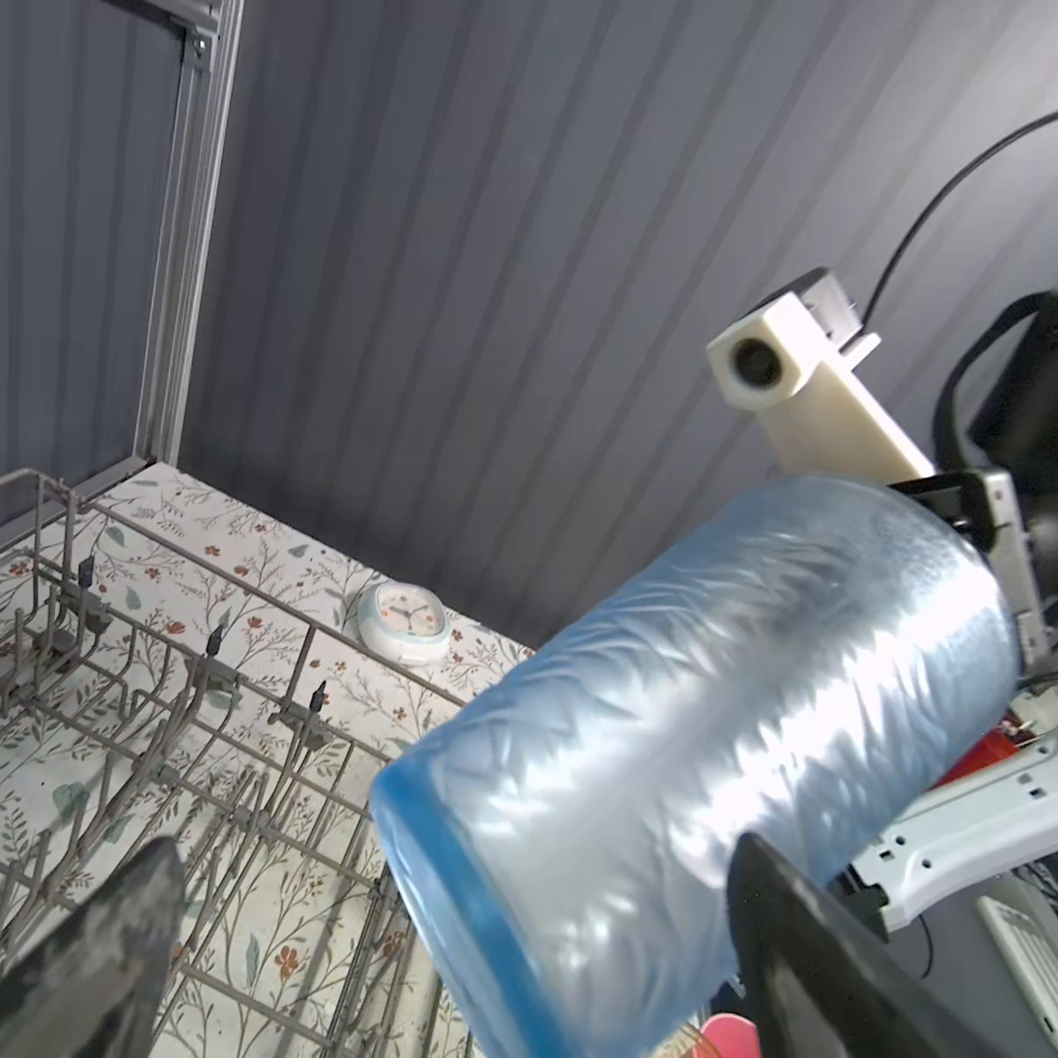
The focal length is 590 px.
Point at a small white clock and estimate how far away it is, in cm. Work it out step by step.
Position in the image: (401, 622)
Opposite edges: (355, 614), (450, 634)
Apparent size = √((450 - 355)² + (634 - 614)²) = 97 px
Actual size ≈ 10.6 cm
Depth = focal length · actual size / apparent size = 590 · 10.6 / 97 = 64.5 cm
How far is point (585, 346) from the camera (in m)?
0.62
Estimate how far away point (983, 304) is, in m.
0.54
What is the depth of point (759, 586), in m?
0.13
